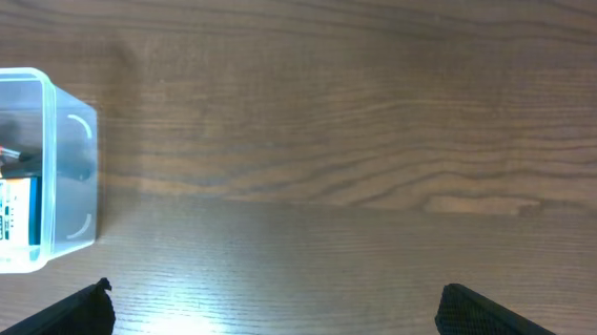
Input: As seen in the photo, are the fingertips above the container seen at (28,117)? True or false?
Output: False
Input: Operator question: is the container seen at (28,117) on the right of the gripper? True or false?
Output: False
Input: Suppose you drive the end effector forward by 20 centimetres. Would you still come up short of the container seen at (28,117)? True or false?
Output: True
